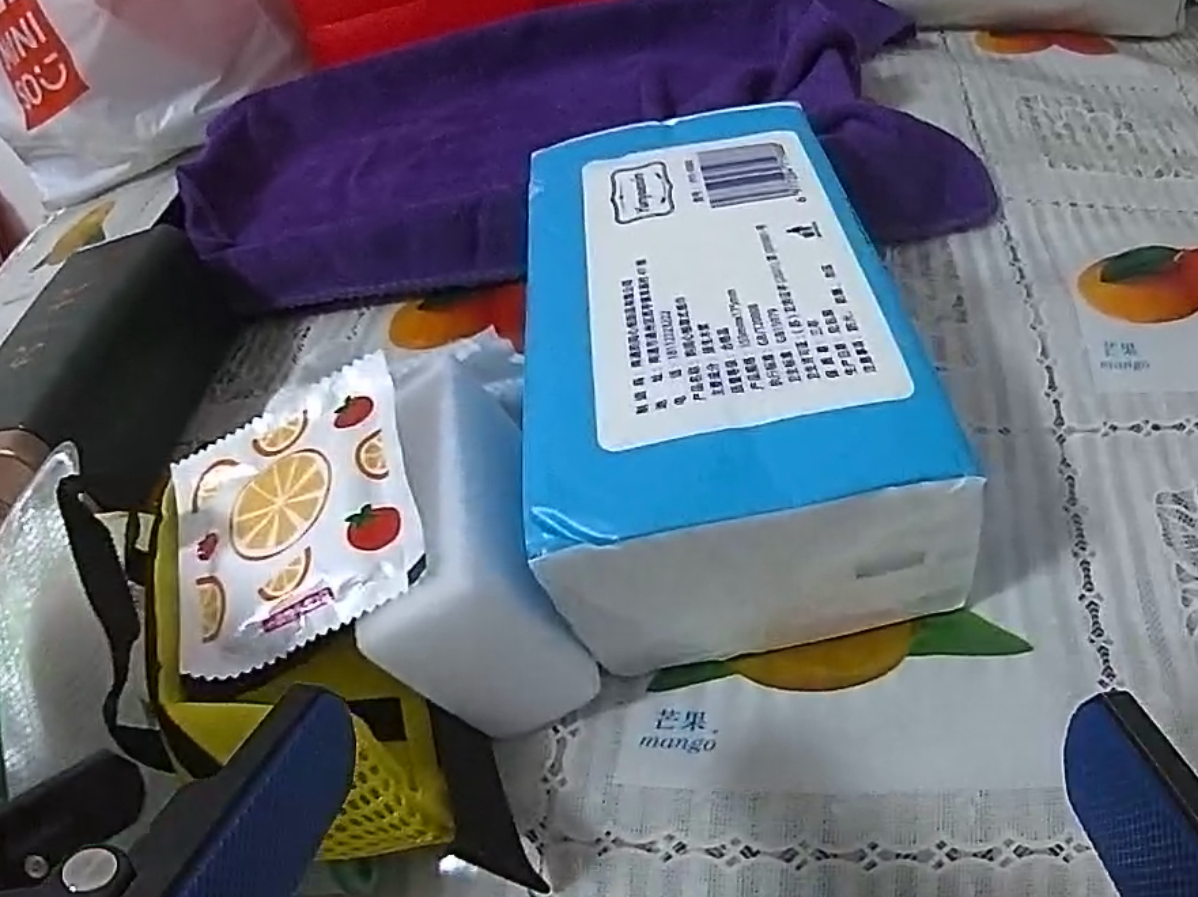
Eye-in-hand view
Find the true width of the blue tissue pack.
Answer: ~3.3in
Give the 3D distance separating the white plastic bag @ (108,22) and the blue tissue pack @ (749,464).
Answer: ~20.1in
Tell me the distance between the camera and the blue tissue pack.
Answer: ~6.2in
